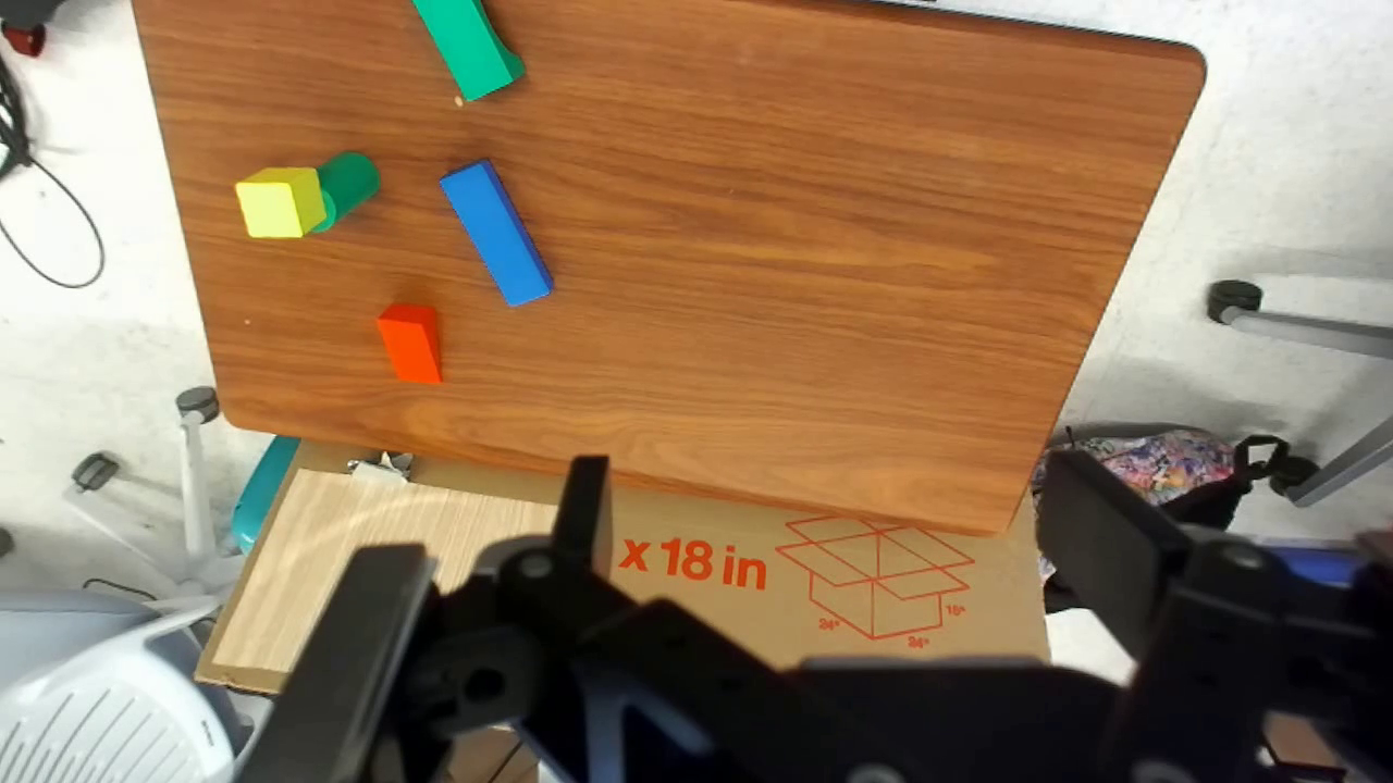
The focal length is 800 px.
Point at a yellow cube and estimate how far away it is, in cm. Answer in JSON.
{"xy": [281, 203], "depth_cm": 42.2}
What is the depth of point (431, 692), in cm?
10.9
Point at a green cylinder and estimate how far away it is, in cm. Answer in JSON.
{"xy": [350, 184], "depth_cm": 46.8}
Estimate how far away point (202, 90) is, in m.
0.478
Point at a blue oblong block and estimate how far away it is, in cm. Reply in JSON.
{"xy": [497, 233], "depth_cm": 49.3}
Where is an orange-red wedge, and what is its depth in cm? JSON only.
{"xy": [413, 343], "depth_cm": 54.2}
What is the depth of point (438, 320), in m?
0.547
